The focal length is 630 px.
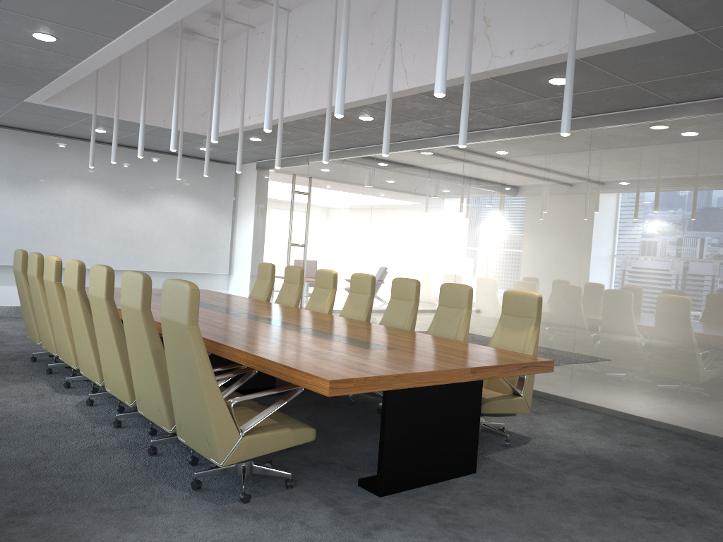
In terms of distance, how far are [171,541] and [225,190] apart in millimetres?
11364

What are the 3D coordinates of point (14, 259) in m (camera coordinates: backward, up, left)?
(-7.75, 0.14, 4.30)

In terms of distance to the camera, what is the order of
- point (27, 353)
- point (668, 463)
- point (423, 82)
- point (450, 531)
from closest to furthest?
point (450, 531) < point (668, 463) < point (423, 82) < point (27, 353)

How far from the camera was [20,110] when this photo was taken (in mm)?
9767

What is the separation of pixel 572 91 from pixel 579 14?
3.73ft

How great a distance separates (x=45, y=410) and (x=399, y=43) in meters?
5.23

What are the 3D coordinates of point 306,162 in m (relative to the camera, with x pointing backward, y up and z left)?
(-12.16, 2.11, 1.06)

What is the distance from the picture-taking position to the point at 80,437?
5072 millimetres

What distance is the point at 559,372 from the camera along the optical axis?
25.4 ft

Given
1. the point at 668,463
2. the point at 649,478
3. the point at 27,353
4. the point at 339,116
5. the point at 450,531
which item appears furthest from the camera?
the point at 27,353

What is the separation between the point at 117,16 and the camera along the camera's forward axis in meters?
5.29

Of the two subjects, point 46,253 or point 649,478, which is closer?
point 649,478

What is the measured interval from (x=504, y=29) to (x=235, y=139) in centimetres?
625

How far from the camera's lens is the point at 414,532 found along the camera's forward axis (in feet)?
12.4

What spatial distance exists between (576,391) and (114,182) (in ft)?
31.6

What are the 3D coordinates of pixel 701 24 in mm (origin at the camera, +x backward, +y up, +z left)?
(-4574, 1803, -2483)

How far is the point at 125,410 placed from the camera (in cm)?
597

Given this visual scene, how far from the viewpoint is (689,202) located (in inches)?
260

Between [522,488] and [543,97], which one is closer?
[522,488]

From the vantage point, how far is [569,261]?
25.2 feet

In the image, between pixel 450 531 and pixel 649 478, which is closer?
pixel 450 531

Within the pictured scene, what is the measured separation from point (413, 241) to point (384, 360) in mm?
5440

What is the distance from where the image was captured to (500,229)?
8508 mm
